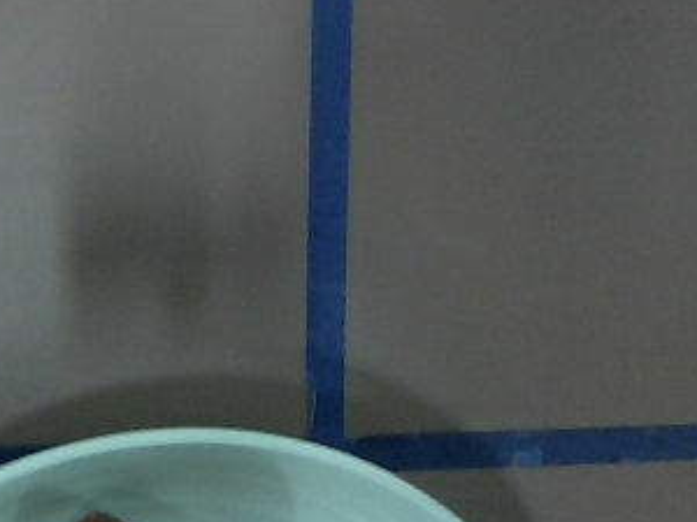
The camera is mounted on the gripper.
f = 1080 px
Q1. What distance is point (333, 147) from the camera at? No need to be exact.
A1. Approximately 26 centimetres.

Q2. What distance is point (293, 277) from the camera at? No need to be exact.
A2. Approximately 26 centimetres.

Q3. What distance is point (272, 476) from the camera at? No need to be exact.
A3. Approximately 25 centimetres.

